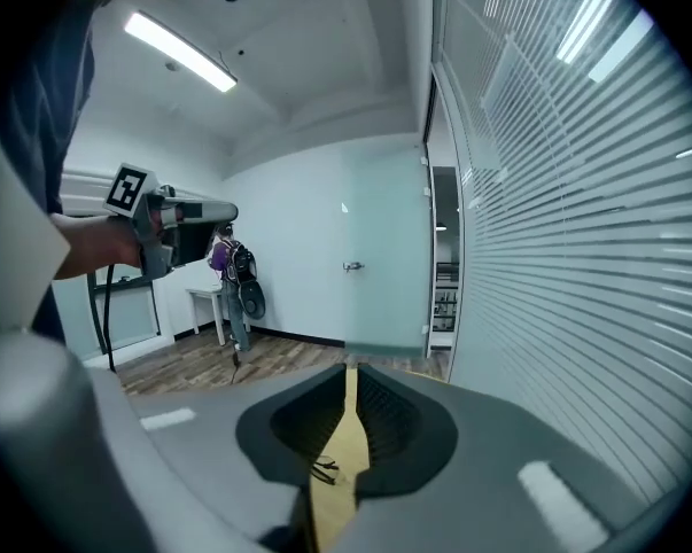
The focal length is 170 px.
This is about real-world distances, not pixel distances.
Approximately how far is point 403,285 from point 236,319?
1.918 meters

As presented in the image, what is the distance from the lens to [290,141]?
76.61 inches

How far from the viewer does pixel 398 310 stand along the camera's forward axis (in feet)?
5.704

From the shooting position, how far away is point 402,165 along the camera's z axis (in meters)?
1.561

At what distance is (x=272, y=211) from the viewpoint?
6.936ft

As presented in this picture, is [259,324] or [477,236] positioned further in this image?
[259,324]

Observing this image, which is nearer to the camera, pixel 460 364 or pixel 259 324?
pixel 460 364

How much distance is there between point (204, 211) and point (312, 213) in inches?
73.41

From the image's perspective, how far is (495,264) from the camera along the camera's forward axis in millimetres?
478

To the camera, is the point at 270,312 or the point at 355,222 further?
the point at 270,312

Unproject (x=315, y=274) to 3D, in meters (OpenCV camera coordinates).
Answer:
(-0.361, -0.021, 2.008)

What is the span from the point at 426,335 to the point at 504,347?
1.390 metres

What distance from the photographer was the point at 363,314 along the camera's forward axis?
186.3cm

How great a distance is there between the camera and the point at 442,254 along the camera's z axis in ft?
5.862

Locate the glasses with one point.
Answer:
[323,469]

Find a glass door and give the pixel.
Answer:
(386, 263)

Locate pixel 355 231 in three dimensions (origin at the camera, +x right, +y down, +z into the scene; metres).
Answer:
(0.095, -0.479, 1.794)

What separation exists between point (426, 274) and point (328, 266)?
3.428 ft

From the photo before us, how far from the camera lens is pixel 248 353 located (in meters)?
1.806
